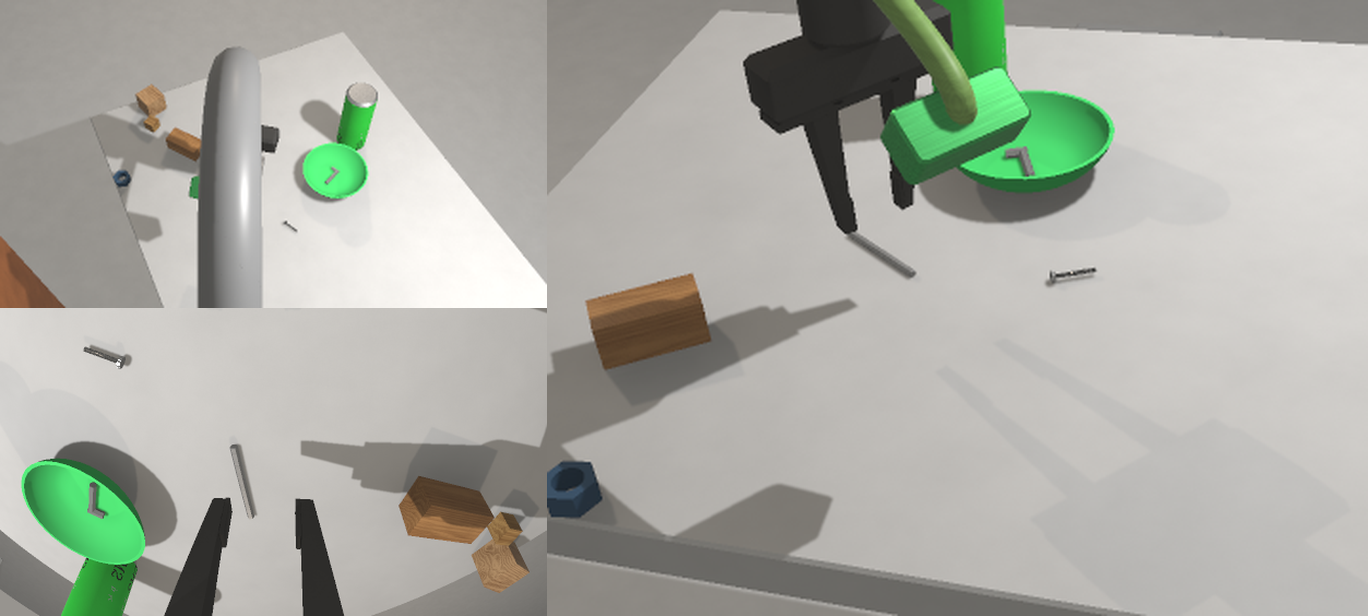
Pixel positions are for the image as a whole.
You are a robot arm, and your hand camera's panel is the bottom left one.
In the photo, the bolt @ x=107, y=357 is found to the left of the gripper.
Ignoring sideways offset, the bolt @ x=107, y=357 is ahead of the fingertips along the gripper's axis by 2 inches.
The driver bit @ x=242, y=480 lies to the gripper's left.
